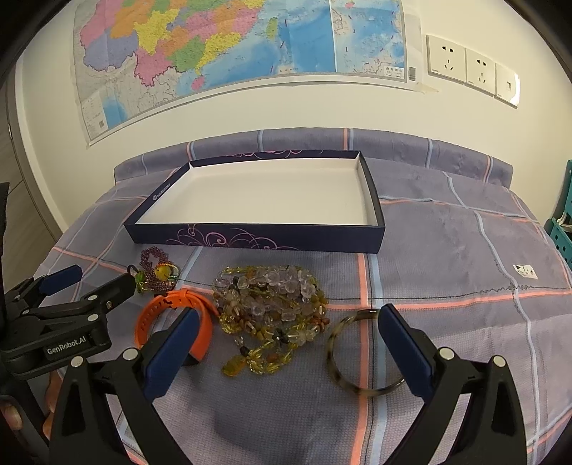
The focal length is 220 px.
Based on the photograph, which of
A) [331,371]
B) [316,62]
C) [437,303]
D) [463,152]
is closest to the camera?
[331,371]

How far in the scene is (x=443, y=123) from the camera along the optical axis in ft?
0.980

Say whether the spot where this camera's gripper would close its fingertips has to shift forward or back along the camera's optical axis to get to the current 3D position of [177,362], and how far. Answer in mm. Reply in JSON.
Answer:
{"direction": "back", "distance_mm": 52}

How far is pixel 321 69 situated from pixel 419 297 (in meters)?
0.389

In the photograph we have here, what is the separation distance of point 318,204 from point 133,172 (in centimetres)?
53.9

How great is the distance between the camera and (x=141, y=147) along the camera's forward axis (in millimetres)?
455

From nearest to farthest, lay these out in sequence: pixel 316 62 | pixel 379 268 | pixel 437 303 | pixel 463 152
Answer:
1. pixel 437 303
2. pixel 379 268
3. pixel 316 62
4. pixel 463 152

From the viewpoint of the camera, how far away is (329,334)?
0.140 m

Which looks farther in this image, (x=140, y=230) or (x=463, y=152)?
(x=463, y=152)

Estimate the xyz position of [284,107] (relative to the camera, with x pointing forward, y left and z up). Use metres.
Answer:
(0.359, 0.005, 0.268)

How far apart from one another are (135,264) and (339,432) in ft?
0.833

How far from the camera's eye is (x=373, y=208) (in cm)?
21.5

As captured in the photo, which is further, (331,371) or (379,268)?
(379,268)

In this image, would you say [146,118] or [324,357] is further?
[146,118]

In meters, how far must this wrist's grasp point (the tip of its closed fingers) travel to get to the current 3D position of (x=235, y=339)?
0.049

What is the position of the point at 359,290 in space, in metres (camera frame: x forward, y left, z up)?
(0.164, -0.056, -0.034)

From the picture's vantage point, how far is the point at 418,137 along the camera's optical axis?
1.080ft

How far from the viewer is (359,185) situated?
0.920 ft

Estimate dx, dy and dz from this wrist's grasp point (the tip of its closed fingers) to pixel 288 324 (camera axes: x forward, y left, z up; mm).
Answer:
(12, 1, -15)

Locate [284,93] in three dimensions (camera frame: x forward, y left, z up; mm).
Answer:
(339, 6, 290)

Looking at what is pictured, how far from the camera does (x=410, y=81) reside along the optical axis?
0.267m

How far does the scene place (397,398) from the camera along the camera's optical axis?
98mm

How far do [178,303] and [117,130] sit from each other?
2.001 ft

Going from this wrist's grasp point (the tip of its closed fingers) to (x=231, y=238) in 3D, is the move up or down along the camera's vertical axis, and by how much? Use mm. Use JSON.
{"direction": "up", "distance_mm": 45}

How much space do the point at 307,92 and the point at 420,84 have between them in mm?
220

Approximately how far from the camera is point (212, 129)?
0.408 metres

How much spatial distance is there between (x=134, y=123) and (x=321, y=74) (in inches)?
18.81
